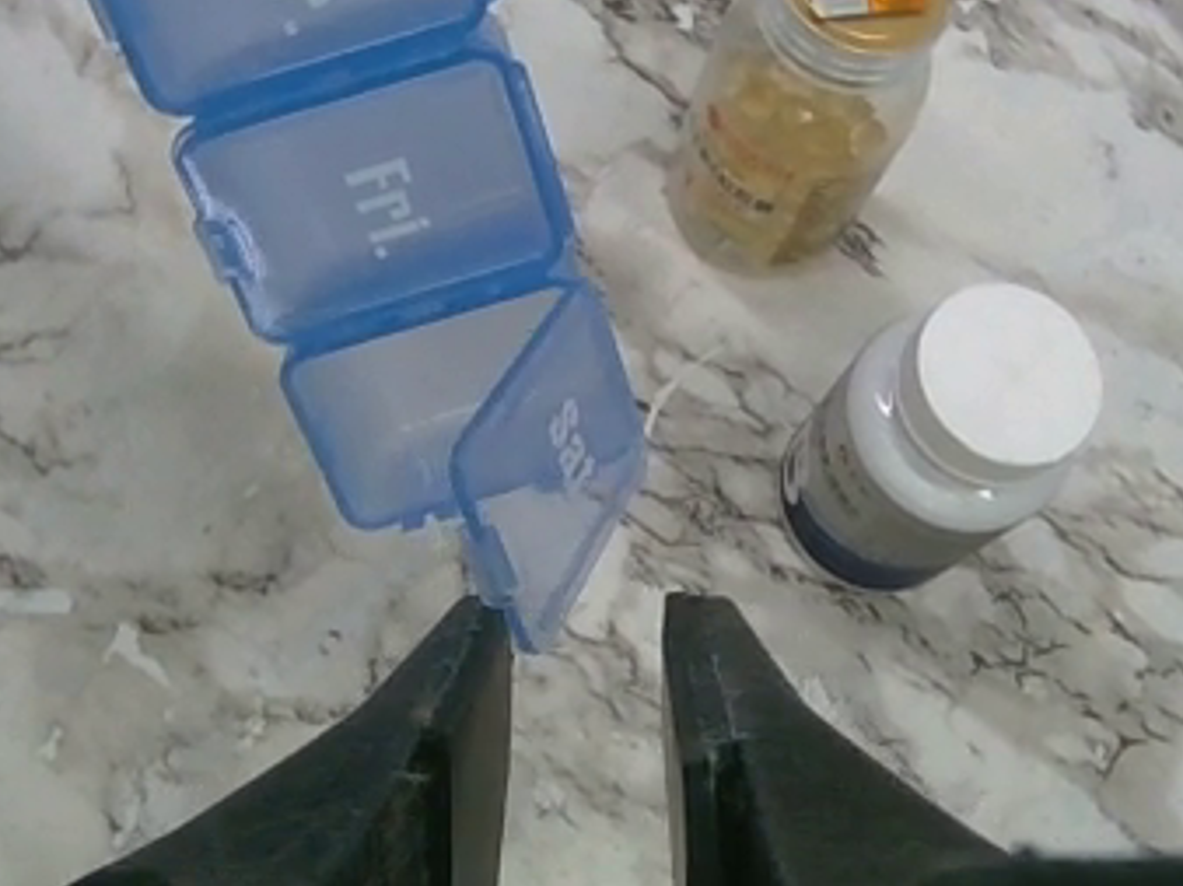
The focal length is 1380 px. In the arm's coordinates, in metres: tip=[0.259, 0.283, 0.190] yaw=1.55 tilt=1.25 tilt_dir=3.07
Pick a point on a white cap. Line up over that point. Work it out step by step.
White cap: at (999, 400)
Going straight down, the gripper lands at: (485, 808)
Offset right in the picture ≈ 0.091 m
Offset up in the picture ≈ 0.067 m
Picture right, in the arm's axes = (cos(yaw), sin(yaw)) = (cos(1.55), sin(1.55)) = (0.021, 1.000)
Picture up, in the arm's axes = (-sin(yaw), cos(yaw)) = (-1.000, 0.021)
Move = offset right · picture right + offset up · picture up = 0.091 · (0.021, 1.000) + 0.067 · (-1.000, 0.021) = (-0.065, 0.092) m
Goal = tip + move = (0.259, 0.283) + (-0.065, 0.092) = (0.194, 0.375) m
Distance to move = √((-0.065)² + 0.092²) = 0.113 m
Lined up before the move (within 0.02 m)? 0.113 ≥ 0.02, so no
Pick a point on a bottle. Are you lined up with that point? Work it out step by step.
Bottle: at (943, 443)
Going straight down, the gripper lands at: (485, 808)
Offset right in the picture ≈ 0.080 m
Offset up in the picture ≈ 0.060 m
Picture right, in the arm's axes = (cos(yaw), sin(yaw)) = (cos(1.55), sin(1.55)) = (0.021, 1.000)
Picture up, in the arm's axes = (-sin(yaw), cos(yaw)) = (-1.000, 0.021)
Move = offset right · picture right + offset up · picture up = 0.080 · (0.021, 1.000) + 0.060 · (-1.000, 0.021) = (-0.058, 0.081) m
Goal = tip + move = (0.259, 0.283) + (-0.058, 0.081) = (0.201, 0.364) m
Distance to move = √((-0.058)² + 0.081²) = 0.100 m
Lined up (within 0.02 m)? 0.100 ≥ 0.02, so no
